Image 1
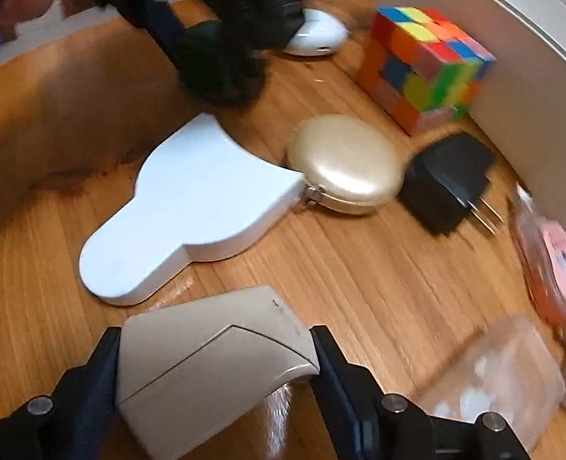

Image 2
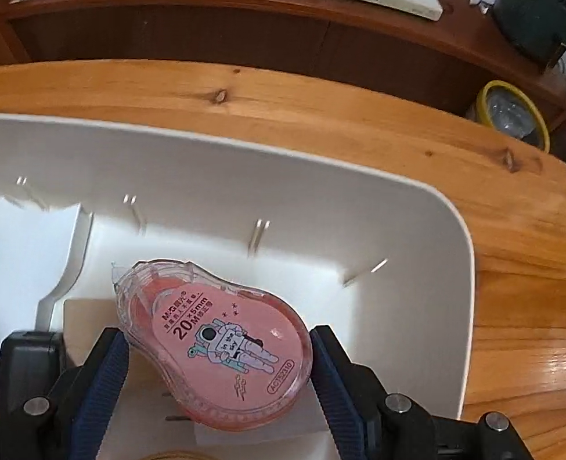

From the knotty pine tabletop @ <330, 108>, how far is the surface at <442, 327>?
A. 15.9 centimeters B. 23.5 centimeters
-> A
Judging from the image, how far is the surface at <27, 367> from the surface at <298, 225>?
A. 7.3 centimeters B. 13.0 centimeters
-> B
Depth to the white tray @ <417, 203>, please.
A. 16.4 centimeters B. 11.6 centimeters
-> B
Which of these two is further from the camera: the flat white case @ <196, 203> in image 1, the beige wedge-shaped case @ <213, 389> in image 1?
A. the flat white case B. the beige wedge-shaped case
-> A
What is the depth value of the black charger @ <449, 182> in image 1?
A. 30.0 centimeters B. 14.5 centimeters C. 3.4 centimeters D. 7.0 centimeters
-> B
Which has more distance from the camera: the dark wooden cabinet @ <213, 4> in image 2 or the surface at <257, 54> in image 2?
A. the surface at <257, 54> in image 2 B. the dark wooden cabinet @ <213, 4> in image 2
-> A
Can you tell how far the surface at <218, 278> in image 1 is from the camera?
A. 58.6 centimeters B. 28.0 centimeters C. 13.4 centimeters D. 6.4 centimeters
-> C
